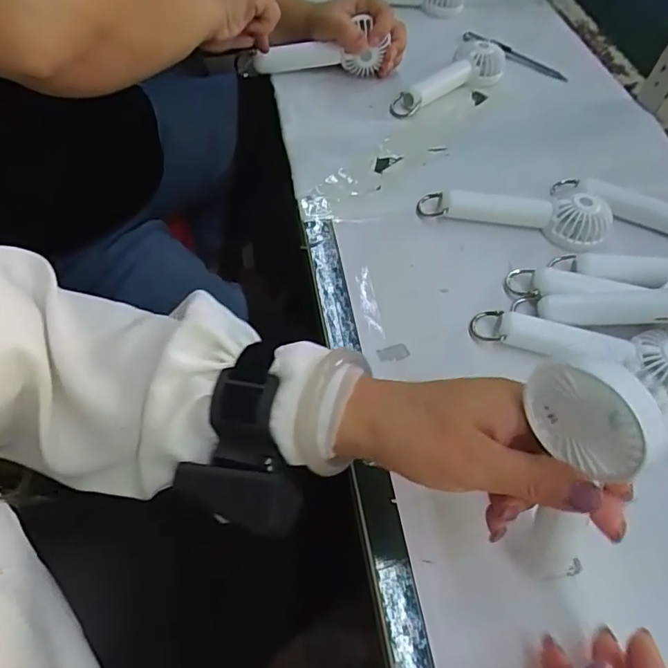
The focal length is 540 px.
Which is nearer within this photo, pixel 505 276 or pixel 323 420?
pixel 323 420

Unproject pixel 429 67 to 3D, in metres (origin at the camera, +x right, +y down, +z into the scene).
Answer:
(0.111, -0.309, 0.620)

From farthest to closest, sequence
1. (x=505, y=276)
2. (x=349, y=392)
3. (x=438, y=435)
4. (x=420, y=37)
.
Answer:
(x=420, y=37)
(x=505, y=276)
(x=349, y=392)
(x=438, y=435)

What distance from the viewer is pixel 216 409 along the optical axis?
0.944ft

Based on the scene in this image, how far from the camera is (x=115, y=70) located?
354 mm

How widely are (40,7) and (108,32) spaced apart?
44 millimetres

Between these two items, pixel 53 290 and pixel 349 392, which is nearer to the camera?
pixel 349 392

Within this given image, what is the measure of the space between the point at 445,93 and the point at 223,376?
0.450 metres

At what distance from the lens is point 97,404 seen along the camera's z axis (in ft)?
0.970

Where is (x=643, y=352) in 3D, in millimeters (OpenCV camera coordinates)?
(219, 13, 379)

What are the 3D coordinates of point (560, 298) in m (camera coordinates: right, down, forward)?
(0.173, -0.027, 0.410)

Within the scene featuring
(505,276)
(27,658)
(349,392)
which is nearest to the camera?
(27,658)

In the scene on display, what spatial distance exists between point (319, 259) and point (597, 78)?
1.471 feet

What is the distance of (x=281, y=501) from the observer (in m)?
0.277

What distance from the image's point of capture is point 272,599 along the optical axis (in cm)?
49.3

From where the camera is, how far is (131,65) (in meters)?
0.362

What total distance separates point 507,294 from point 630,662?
0.856 ft

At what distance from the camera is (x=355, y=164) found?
0.516m

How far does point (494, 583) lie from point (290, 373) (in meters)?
0.174

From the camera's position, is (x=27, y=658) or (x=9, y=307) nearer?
(x=27, y=658)

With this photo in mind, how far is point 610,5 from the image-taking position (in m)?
0.756

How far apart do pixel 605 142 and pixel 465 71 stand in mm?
169

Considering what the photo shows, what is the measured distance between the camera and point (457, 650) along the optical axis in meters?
0.293
